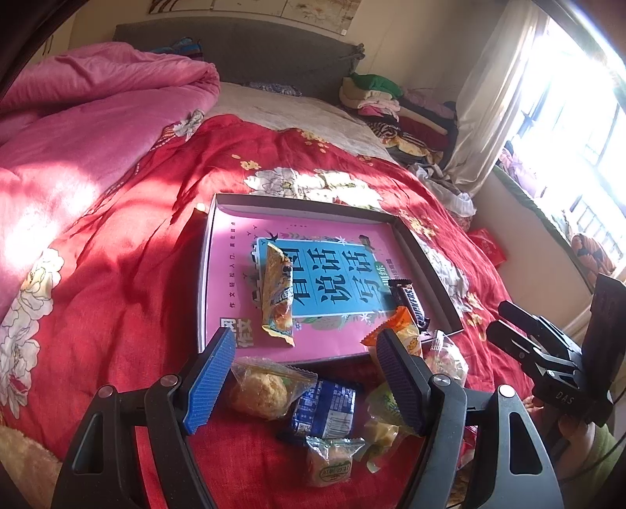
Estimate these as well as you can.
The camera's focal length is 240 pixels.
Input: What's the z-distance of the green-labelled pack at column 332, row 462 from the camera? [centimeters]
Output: 13 centimeters
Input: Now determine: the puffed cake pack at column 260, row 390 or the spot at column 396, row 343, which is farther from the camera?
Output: the puffed cake pack at column 260, row 390
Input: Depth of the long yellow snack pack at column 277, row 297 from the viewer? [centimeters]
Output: 22 centimeters
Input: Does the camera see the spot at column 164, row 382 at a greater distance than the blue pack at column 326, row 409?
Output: no
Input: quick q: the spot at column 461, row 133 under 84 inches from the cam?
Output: yes
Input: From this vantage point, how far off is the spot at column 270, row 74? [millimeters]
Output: 1416 millimeters
